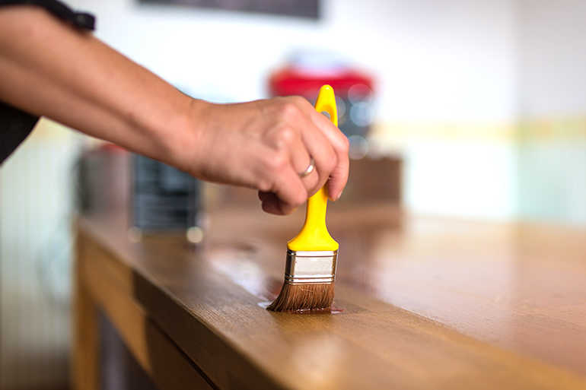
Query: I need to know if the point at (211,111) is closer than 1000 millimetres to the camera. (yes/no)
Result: yes
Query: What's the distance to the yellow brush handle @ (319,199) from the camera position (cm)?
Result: Looks like 83.8 centimetres.
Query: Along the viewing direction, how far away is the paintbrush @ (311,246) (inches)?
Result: That's 32.1 inches.
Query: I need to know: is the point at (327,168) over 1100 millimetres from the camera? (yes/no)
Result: no
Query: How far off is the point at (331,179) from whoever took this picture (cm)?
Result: Depth: 83.8 centimetres.
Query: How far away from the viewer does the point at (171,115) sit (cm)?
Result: It's 79.0 centimetres away.
